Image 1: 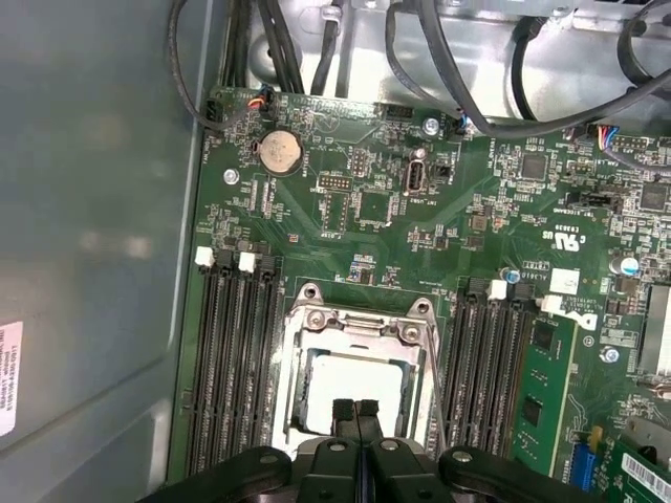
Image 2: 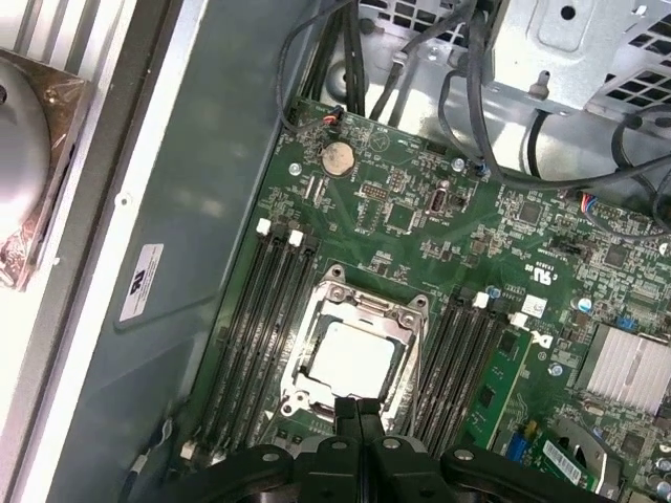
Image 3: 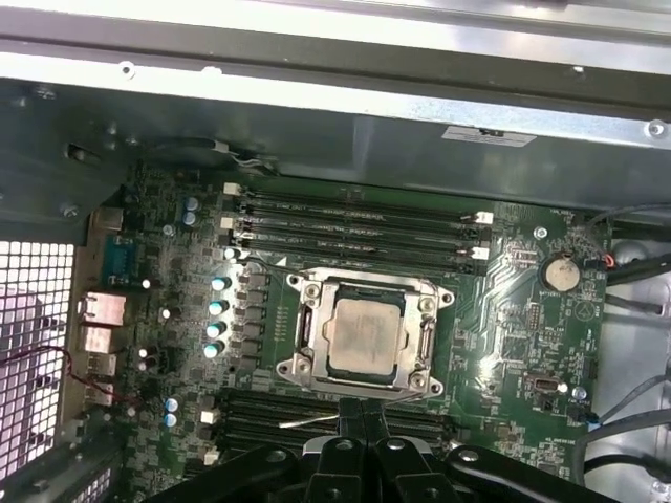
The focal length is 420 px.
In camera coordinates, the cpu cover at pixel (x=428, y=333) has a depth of 24.9 centimetres.
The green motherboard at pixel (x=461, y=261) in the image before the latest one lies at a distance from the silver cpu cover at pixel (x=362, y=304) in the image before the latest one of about 6.7 centimetres.
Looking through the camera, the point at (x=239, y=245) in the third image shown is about 25.1 centimetres away.
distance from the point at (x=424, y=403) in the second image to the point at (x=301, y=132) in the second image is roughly 18.7 centimetres
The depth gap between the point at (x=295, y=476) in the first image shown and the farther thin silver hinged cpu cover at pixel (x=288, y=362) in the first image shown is 10.0 centimetres.
